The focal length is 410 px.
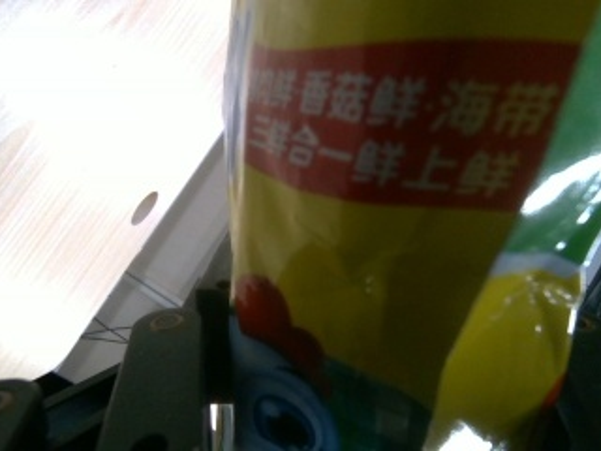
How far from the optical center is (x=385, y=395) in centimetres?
6.1

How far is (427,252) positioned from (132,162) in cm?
41.1

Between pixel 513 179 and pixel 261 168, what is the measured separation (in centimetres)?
3.6

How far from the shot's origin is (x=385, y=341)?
2.32 inches

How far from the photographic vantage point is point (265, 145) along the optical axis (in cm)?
6.3

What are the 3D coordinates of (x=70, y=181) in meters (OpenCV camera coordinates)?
(-0.184, -0.035, 0.328)

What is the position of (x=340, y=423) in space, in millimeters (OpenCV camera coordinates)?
(6, 31, 64)

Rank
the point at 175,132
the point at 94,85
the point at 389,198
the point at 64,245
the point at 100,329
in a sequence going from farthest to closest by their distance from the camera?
1. the point at 100,329
2. the point at 175,132
3. the point at 64,245
4. the point at 94,85
5. the point at 389,198

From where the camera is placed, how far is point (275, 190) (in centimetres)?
6.3

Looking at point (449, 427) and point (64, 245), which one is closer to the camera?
point (449, 427)

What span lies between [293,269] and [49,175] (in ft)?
0.984

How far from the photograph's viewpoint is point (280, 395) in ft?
0.224

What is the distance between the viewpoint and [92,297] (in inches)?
21.34

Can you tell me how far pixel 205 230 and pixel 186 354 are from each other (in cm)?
171.6

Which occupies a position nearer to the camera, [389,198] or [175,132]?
[389,198]

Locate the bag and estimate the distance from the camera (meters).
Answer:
(399, 215), 0.054 meters

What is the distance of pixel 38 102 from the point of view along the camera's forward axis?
246 mm

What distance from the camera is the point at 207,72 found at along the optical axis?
45.6 centimetres
